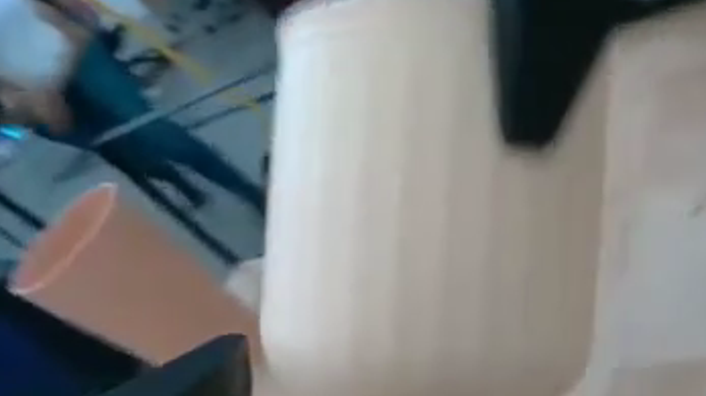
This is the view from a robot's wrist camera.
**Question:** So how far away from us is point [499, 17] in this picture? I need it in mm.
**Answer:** 126 mm

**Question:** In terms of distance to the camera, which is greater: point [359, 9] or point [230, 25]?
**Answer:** point [230, 25]

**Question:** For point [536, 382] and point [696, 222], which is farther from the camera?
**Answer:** point [696, 222]

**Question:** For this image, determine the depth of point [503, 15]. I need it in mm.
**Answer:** 125 mm

